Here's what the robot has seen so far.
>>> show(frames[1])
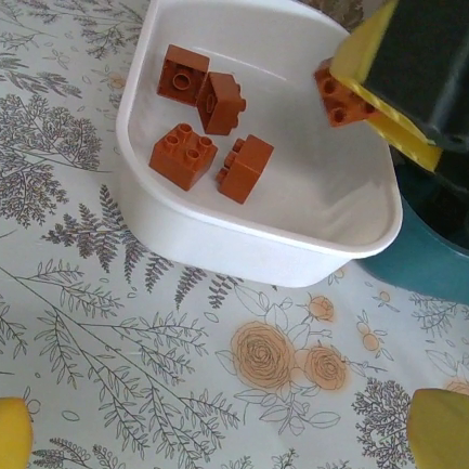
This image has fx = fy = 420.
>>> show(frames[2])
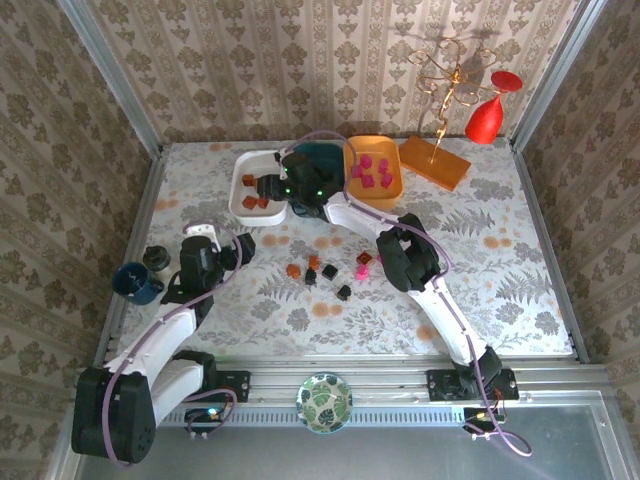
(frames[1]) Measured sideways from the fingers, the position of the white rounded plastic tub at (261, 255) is 2.4 cm to the right.
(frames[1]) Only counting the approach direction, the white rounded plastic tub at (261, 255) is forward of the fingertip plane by 12.9 cm.
